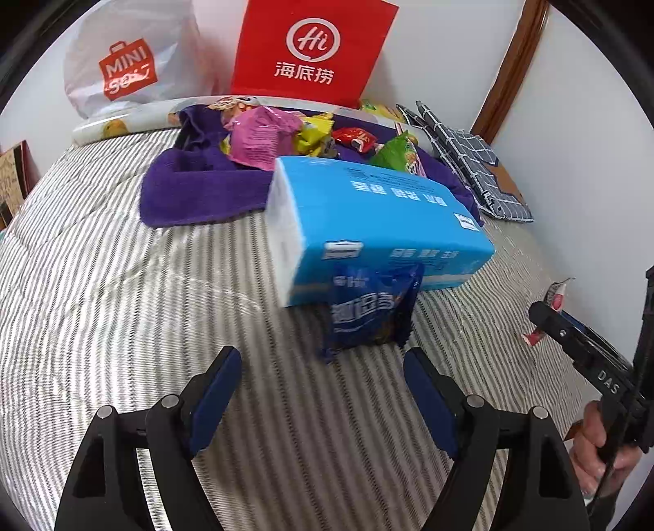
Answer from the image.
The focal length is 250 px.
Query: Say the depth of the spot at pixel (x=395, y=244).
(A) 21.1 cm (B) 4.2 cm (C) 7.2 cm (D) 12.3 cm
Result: D
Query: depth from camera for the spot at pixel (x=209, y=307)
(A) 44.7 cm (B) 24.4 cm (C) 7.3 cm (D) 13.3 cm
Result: D
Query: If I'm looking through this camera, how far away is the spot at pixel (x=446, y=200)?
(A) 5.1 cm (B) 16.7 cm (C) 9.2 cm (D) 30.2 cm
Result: B
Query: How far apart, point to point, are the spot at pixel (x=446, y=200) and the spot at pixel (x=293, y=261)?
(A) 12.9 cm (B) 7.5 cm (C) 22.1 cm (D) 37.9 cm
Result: A
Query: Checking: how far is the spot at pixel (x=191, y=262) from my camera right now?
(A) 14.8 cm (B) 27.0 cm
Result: A
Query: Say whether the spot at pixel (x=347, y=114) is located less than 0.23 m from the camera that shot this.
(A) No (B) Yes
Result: A
